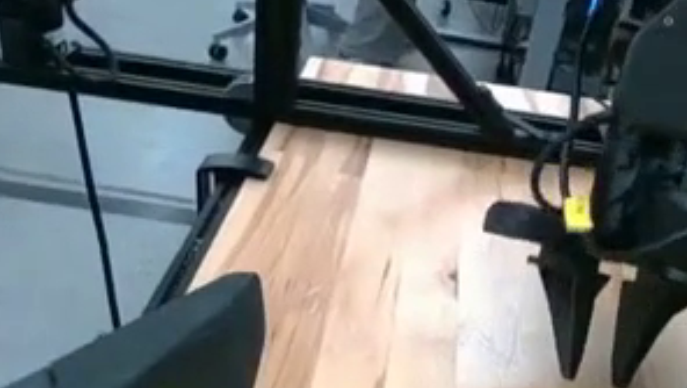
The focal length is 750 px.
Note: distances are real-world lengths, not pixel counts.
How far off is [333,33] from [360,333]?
8.128 feet

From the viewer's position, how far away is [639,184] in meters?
0.437

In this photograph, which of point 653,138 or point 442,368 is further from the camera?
point 442,368

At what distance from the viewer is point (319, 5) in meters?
2.885

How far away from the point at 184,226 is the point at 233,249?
1399mm

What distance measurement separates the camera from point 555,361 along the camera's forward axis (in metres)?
0.488

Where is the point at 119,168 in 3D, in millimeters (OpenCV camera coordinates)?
(-597, -71, 2154)

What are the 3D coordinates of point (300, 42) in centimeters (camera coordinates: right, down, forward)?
(-3.8, -14.6, 73.5)

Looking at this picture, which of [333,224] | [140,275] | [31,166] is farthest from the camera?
[31,166]

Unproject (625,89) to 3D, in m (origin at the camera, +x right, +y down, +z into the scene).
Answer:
(0.170, -0.063, 0.431)

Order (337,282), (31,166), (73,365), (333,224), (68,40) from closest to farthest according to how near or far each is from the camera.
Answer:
(73,365) < (337,282) < (333,224) < (68,40) < (31,166)

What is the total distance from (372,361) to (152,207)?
62.91 inches

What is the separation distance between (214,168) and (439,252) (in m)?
0.210

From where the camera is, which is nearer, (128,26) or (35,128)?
(35,128)

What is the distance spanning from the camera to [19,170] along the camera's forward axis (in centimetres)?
213.0

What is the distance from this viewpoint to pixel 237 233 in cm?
59.0

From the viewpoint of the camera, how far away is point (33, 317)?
1.656 m

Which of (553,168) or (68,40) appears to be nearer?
(553,168)

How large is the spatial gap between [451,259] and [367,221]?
0.257 feet

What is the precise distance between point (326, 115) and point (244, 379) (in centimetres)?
65.5

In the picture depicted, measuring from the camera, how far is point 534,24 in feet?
7.536

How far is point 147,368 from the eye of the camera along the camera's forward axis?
77 millimetres

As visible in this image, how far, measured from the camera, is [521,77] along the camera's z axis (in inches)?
101.72
